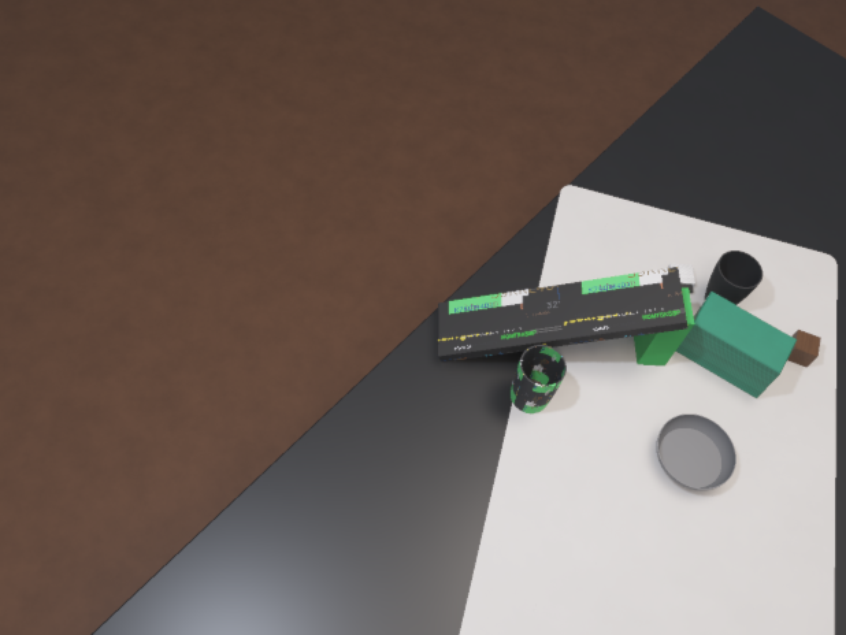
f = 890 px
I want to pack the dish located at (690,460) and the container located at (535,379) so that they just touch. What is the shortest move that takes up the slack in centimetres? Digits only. 11.1
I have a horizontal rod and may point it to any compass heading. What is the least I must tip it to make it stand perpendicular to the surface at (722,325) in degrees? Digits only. 90
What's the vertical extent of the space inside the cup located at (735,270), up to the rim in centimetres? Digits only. 5.8
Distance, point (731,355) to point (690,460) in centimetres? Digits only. 11.8
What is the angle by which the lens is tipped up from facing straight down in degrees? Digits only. 31
